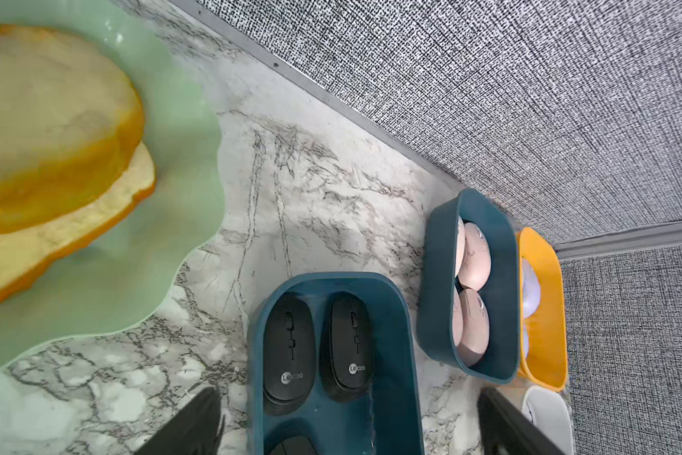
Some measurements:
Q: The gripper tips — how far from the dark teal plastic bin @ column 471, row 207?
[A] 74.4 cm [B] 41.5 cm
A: [B]
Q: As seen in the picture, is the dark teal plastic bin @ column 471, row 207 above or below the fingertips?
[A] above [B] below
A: [A]
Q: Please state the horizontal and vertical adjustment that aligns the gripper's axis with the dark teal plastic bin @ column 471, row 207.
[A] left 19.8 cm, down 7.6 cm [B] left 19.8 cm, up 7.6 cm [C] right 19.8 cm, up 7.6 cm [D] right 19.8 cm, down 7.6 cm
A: [D]
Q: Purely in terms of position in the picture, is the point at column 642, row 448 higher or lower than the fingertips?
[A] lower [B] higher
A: [A]
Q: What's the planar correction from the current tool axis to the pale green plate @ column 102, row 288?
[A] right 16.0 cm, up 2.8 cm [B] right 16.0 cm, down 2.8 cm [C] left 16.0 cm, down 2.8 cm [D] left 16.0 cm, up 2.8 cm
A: [C]
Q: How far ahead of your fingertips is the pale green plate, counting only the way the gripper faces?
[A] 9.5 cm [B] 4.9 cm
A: [A]
